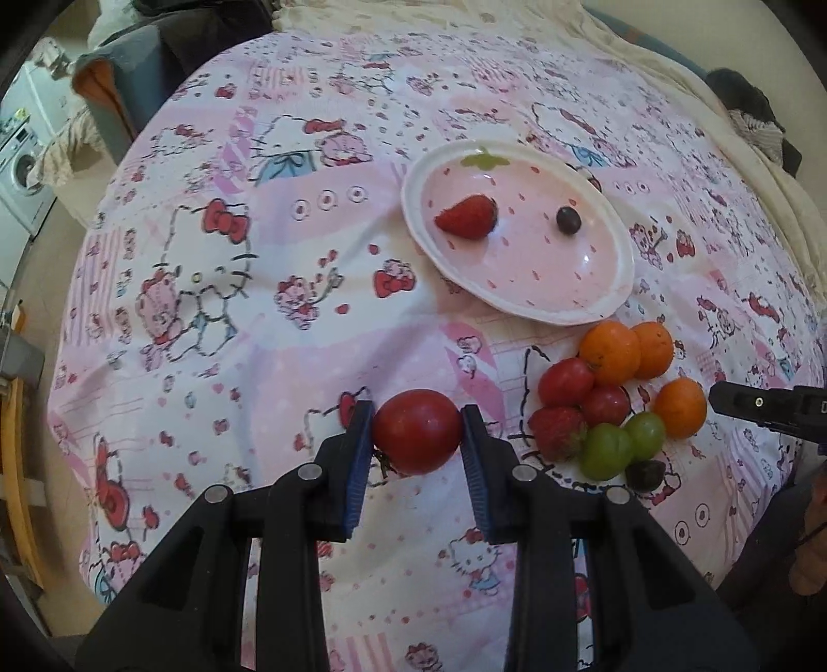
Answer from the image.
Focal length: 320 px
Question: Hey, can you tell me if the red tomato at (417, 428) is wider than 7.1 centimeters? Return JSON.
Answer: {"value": false}

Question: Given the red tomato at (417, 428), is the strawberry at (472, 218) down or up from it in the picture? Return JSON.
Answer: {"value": "up"}

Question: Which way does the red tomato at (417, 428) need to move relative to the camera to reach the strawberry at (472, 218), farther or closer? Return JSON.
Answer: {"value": "farther"}

